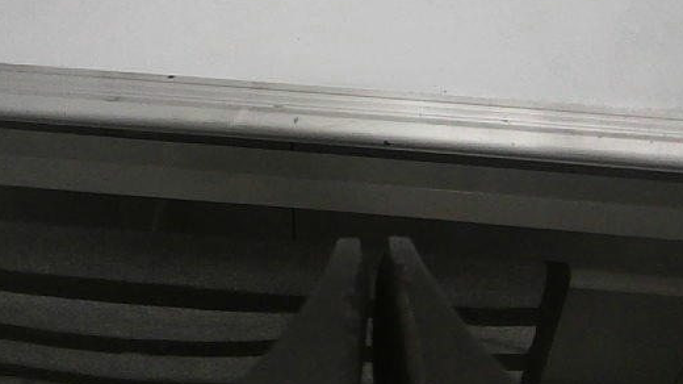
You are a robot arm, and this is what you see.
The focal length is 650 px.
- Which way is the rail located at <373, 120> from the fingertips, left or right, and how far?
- Right by 0.2 cm
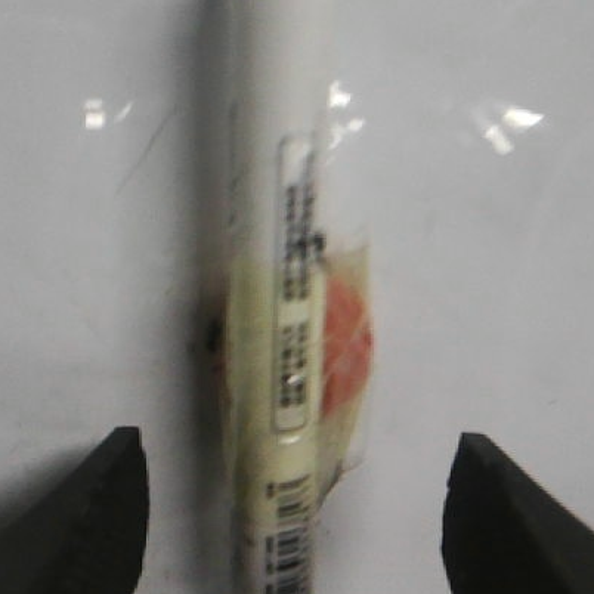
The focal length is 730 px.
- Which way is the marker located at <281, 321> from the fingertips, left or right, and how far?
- Left by 0.3 cm
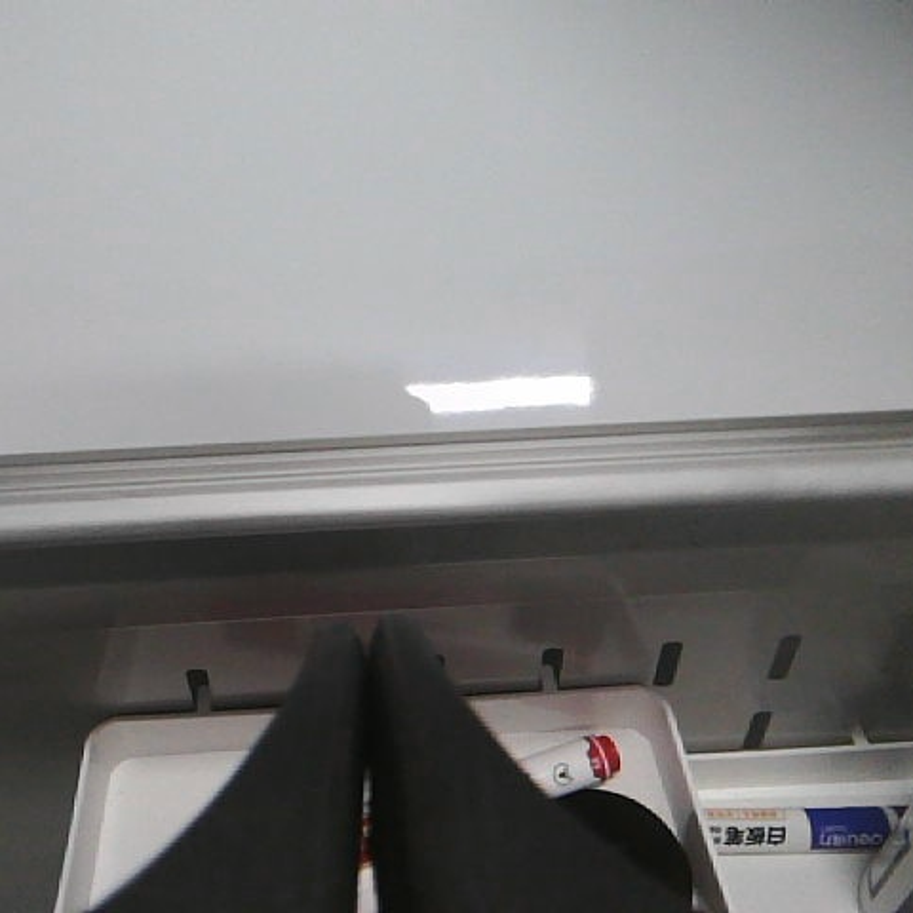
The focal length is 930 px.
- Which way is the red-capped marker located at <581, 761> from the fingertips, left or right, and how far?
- Right by 7.2 cm
